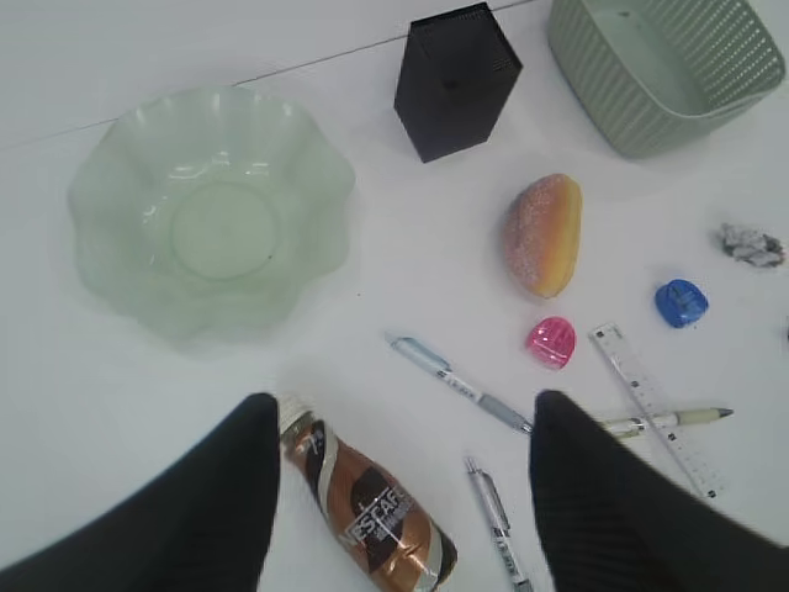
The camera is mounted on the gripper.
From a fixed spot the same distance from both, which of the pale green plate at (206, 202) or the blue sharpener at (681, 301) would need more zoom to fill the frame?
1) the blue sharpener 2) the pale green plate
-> 1
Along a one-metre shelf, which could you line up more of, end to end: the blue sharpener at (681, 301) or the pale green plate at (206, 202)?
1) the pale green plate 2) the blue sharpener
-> 2
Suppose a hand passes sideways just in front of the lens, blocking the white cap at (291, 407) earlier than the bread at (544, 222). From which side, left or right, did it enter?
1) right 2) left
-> 2
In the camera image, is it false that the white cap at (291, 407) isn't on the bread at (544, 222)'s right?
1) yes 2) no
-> 2
